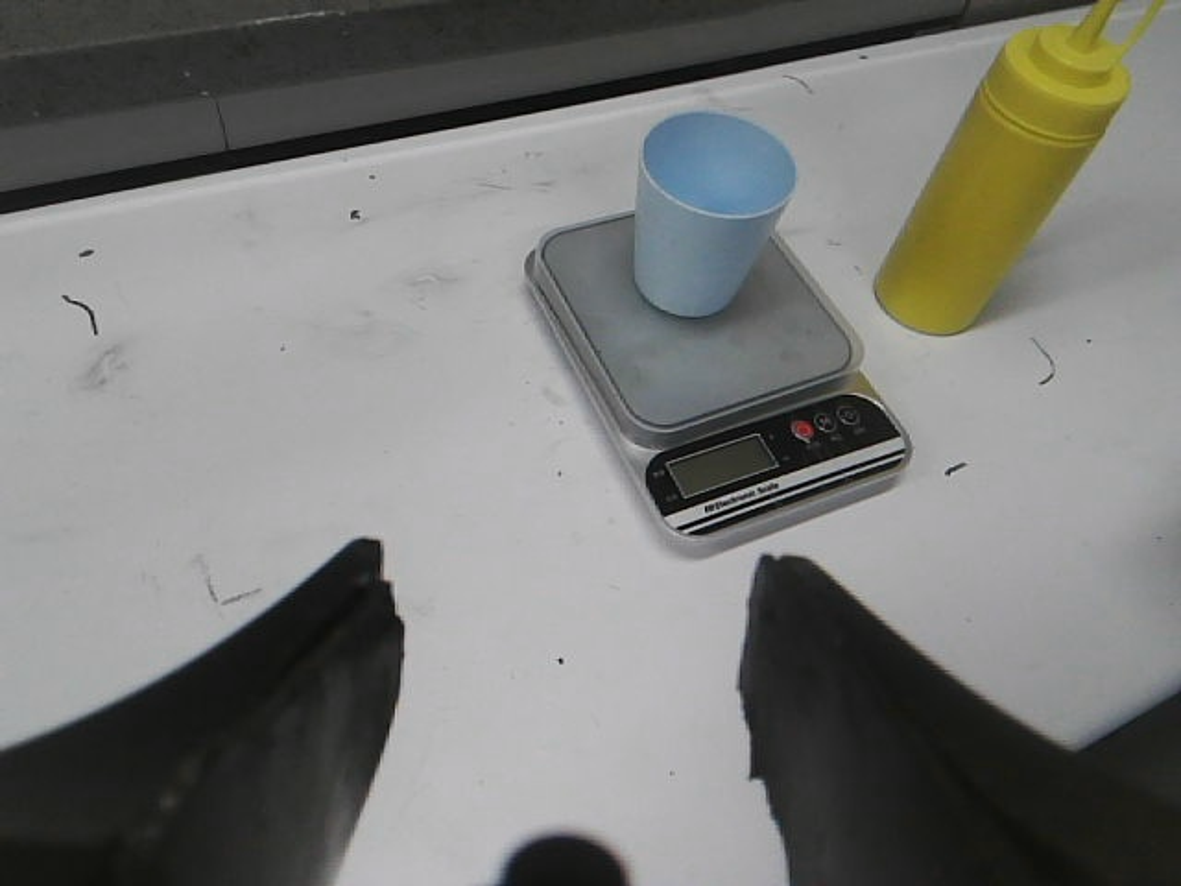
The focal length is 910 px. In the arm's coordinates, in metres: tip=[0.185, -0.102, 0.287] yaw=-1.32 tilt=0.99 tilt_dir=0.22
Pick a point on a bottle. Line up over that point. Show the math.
Bottle: pixel (1047, 100)
Going straight down, the gripper lands: below the image
Error right in the image ≈ 0.218 m
Error up in the image ≈ 0.324 m
Image right, in the arm's axes = (cos(yaw), sin(yaw)) = (cos(-1.32), sin(-1.32)) = (0.248, -0.969)
Image up, in the arm's axes = (-sin(yaw), cos(yaw)) = (0.969, 0.248)
Move = error right · image right + error up · image up = 0.218 · (0.248, -0.969) + 0.324 · (0.969, 0.248) = (0.368, -0.131) m
New position = tip + move = (0.185, -0.102) + (0.368, -0.131) = (0.553, -0.233) m
Distance to move = √(0.368² + (-0.131)²) = 0.391 m
Lined up to begin with (within 0.02 m)? 0.391 ≥ 0.02, so no
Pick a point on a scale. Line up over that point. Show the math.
Scale: pixel (748, 425)
Going straight down, the gripper lands: below the image
Error right in the image ≈ 0.103 m
Error up in the image ≈ 0.224 m
Image right, in the arm's axes = (cos(yaw), sin(yaw)) = (cos(-1.32), sin(-1.32)) = (0.248, -0.969)
Image up, in the arm's axes = (-sin(yaw), cos(yaw)) = (0.969, 0.248)
Move = error right · image right + error up · image up = 0.103 · (0.248, -0.969) + 0.224 · (0.969, 0.248) = (0.243, -0.044) m
New position = tip + move = (0.185, -0.102) + (0.243, -0.044) = (0.428, -0.146) m
Distance to move = √(0.243² + (-0.044)²) = 0.247 m
Lined up to begin with (within 0.02 m)? 0.247 ≥ 0.02, so no
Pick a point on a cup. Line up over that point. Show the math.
Cup: pixel (715, 189)
Going straight down, the gripper lands: below the image
Error right in the image ≈ 0.076 m
Error up in the image ≈ 0.318 m
Image right, in the arm's axes = (cos(yaw), sin(yaw)) = (cos(-1.32), sin(-1.32)) = (0.248, -0.969)
Image up, in the arm's axes = (-sin(yaw), cos(yaw)) = (0.969, 0.248)
Move = error right · image right + error up · image up = 0.076 · (0.248, -0.969) + 0.318 · (0.969, 0.248) = (0.327, 0.005) m
New position = tip + move = (0.185, -0.102) + (0.327, 0.005) = (0.512, -0.097) m
Distance to move = √(0.327² + 0.005²) = 0.327 m
Lined up to begin with (within 0.02 m)? 0.327 ≥ 0.02, so no
